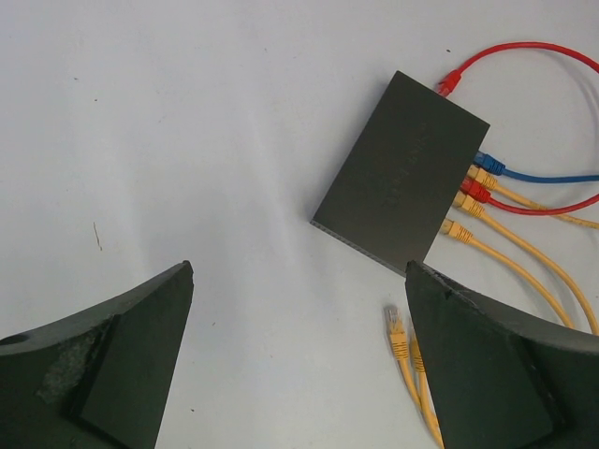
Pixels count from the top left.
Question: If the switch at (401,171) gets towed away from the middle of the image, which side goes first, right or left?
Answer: right

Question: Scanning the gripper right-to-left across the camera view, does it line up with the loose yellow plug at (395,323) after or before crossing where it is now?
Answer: before

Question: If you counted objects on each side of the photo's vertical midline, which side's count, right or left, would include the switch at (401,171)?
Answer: right

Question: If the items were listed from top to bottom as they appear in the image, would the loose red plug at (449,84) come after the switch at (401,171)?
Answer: no

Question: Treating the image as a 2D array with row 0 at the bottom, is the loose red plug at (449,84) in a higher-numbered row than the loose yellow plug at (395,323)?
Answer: yes

